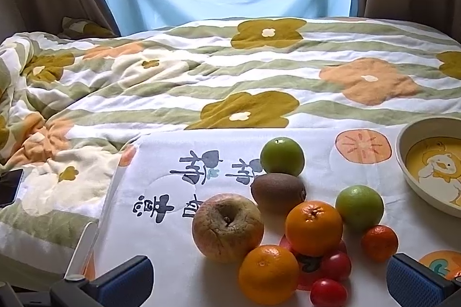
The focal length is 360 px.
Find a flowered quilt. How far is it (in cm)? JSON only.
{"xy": [276, 71], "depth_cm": 108.1}
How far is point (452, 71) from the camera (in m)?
1.061
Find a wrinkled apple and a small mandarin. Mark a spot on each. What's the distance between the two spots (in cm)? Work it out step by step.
Wrinkled apple: at (227, 226), depth ≈ 35.1 cm
Small mandarin: at (380, 241), depth ≈ 35.9 cm
Difference across the image ≈ 15.6 cm
Depth difference = 35.9 - 35.1 = 0.8 cm
Total distance = sqrt(difference across the image^2 + depth difference^2) = sqrt(15.6^2 + 0.8^2) = 15.6 cm
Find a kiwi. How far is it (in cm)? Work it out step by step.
Location: (277, 191)
Edge pixels: (252, 195), (306, 195)
Size in the image = 306 - 252 = 54 px
Real size ≈ 6.3 cm
Distance = focal length * real size / size in the image = 360 * 6.3 / 54 = 42.0 cm
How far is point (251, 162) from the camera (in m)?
0.503
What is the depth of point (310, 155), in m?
0.510
